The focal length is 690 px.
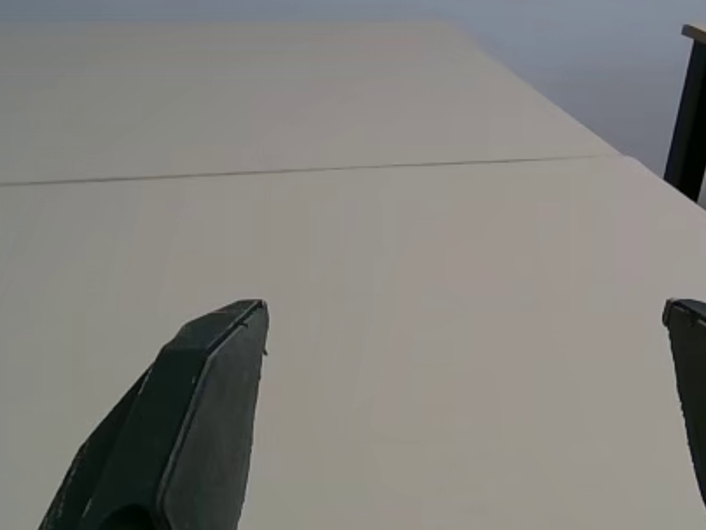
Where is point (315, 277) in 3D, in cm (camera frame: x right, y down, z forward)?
(-1.8, 0.6, 33.8)

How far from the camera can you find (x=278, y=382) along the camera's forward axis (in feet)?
0.874

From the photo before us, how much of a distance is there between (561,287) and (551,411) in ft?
0.307

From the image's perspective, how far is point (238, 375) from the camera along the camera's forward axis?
0.107 meters

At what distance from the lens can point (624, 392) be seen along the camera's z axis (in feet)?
0.831

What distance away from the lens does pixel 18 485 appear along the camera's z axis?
8.83 inches

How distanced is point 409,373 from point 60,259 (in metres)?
0.197

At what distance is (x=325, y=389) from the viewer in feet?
0.858

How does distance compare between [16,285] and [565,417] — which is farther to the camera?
[16,285]

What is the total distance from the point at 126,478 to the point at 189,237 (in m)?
0.309

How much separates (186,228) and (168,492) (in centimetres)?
32.2

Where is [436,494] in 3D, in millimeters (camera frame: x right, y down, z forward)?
(26, 73, 214)

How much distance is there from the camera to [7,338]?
11.77 inches

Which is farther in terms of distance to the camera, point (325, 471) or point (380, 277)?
point (380, 277)

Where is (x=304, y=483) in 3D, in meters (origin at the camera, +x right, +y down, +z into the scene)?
(-0.015, 0.070, 0.220)

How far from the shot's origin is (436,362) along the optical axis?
0.900ft

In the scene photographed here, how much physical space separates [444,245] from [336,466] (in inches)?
6.61

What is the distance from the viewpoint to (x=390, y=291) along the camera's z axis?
32.5 cm

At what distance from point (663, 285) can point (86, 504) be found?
1.000ft

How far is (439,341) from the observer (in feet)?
0.940

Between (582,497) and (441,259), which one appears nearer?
(582,497)
